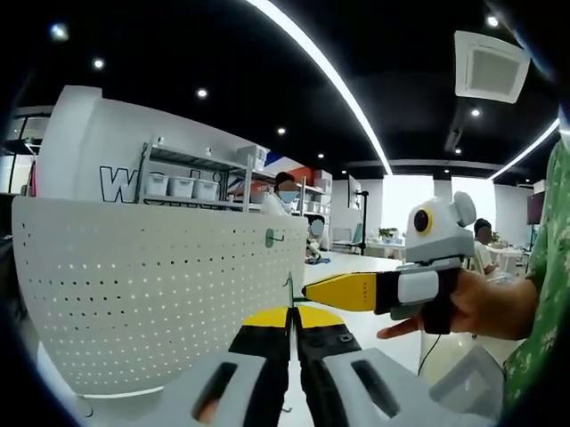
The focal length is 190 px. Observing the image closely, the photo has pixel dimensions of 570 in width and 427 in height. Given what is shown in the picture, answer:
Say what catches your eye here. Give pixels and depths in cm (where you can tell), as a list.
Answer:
- thin metal stem (289, 289)
- white perforated mounting plate (151, 294): 22.2 cm

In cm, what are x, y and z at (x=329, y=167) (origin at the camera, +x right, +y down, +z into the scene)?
(122.3, -152.6, 547.1)

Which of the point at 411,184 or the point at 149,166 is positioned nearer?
the point at 149,166

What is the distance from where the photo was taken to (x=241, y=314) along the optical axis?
1.235ft

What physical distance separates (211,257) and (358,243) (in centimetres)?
201.3

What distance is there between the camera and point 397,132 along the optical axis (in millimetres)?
3055

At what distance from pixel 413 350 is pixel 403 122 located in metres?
3.588

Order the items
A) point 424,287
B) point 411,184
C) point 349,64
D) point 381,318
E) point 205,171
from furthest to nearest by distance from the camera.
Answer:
point 411,184
point 205,171
point 349,64
point 381,318
point 424,287

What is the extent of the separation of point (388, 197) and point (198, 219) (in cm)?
575.8

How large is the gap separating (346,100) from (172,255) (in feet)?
7.867

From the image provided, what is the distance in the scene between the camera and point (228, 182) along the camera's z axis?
3.130 m

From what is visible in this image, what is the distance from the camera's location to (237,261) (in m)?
0.366

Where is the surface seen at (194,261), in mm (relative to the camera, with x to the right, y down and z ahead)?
(-164, 74, 290)

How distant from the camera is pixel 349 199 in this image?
78.67 inches

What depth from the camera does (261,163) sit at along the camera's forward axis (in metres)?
3.054

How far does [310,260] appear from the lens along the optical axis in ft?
5.060

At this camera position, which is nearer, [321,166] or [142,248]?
[142,248]

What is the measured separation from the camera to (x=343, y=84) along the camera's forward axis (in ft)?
5.207
